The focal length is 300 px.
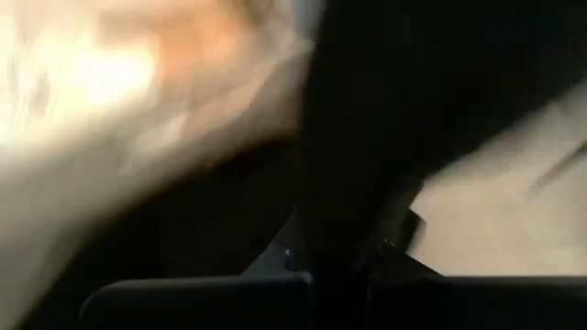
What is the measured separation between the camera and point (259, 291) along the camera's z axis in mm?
36

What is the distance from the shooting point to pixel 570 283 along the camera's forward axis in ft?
0.118

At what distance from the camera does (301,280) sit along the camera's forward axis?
0.037 metres

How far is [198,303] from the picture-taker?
36 mm

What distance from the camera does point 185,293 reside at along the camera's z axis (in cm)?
3.6

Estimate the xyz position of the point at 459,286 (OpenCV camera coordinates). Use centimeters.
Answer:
(2.0, 1.5, 3.6)

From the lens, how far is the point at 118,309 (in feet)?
0.119

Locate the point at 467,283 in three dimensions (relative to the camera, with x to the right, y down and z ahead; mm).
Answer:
(21, 14, 36)

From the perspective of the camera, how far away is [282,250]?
0.070 meters

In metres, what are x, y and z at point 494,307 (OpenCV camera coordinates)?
(0.024, 0.018, 0.036)

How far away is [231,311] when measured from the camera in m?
0.036

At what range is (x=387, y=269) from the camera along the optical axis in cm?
6.1
